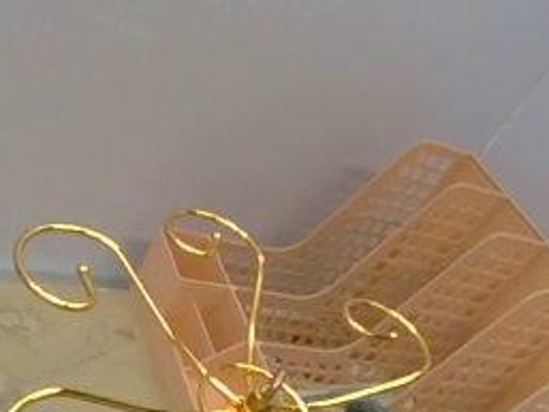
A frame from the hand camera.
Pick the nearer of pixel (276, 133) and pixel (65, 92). Pixel (65, 92).
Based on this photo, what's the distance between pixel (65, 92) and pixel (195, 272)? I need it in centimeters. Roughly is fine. Approx. 25 cm.
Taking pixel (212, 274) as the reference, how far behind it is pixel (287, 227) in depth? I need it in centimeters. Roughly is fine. Approx. 14 cm.
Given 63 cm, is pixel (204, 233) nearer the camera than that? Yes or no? No.
